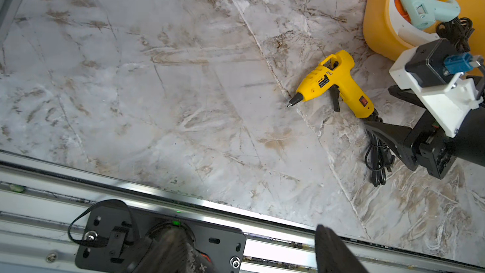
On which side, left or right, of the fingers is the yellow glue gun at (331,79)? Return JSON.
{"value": "right"}

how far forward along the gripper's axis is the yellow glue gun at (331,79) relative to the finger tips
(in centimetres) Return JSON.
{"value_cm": 27.1}

